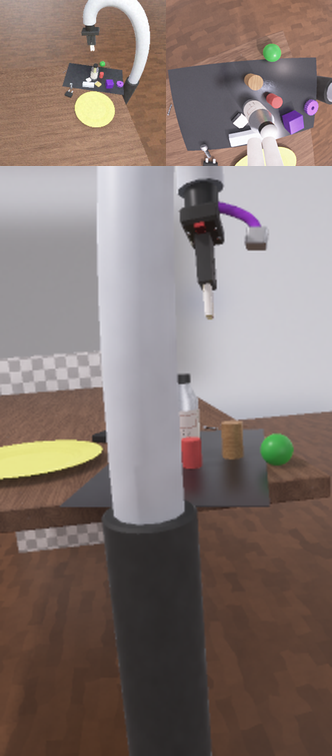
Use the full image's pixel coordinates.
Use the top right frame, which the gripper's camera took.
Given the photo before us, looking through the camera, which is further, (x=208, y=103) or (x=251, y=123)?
(x=208, y=103)

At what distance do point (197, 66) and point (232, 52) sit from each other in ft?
0.290

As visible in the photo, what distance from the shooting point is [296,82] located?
328mm

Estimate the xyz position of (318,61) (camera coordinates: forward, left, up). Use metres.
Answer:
(1.220, -0.785, 0.245)

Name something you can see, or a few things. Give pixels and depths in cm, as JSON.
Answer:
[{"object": "cube", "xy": [293, 122], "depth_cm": 29.4}, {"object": "cylinder", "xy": [253, 81], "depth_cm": 24.9}, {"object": "bottle", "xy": [259, 118], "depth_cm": 21.0}, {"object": "ball", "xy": [271, 52], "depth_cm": 26.0}, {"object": "bolt", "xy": [204, 148], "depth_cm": 28.3}, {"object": "plug", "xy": [239, 120], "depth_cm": 30.0}]

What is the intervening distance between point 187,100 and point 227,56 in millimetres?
148

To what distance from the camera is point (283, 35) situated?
0.993ft

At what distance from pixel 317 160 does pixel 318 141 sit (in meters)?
0.442

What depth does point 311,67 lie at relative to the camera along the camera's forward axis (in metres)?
0.333

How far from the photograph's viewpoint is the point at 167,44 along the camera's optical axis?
895 mm

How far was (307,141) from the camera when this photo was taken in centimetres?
37.4

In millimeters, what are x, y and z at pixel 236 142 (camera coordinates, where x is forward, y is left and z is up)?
(292, 32, -154)

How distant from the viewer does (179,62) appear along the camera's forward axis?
94.4 centimetres

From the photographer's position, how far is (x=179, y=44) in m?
0.922

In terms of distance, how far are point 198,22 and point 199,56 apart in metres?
0.302

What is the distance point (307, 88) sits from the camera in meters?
0.339
